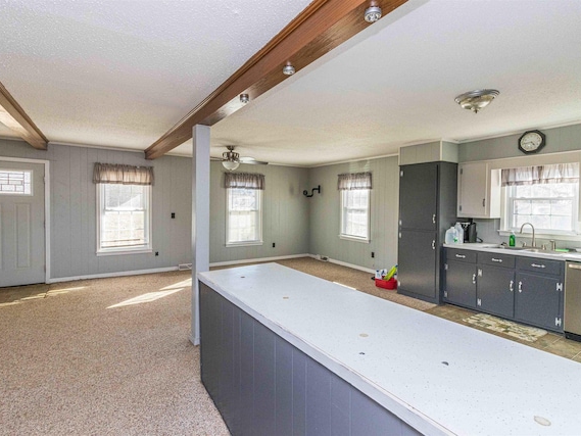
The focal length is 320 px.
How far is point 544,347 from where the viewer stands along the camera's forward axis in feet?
10.1

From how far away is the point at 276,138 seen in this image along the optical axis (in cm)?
469

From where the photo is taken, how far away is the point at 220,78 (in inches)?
95.7

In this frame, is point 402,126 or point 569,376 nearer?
point 569,376

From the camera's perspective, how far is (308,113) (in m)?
3.36

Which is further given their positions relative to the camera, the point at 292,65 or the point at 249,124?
the point at 249,124

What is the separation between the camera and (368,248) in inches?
255

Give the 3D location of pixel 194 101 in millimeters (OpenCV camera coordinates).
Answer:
(-885, -1078, 2987)

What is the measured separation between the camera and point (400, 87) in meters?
2.53

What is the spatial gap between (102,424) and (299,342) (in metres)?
1.70

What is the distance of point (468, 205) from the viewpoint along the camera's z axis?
4443 mm

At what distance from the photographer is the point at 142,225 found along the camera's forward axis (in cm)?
615

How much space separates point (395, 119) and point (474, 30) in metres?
1.79

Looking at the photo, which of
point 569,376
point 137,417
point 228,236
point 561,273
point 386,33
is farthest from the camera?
point 228,236

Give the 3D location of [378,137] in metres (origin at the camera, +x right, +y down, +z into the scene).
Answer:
(1.23, -1.12, 4.42)

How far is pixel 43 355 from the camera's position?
2972 mm

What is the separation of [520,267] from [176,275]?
5.39 meters

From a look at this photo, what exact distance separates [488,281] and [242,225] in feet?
16.2

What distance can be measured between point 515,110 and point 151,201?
19.0 feet

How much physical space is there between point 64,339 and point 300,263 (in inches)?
184

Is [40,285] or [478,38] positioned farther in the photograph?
[40,285]

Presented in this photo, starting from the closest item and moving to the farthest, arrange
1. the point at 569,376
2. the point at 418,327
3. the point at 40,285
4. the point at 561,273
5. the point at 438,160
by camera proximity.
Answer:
the point at 569,376, the point at 418,327, the point at 561,273, the point at 438,160, the point at 40,285

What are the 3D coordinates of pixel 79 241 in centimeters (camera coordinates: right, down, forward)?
(-364, 40, 562)
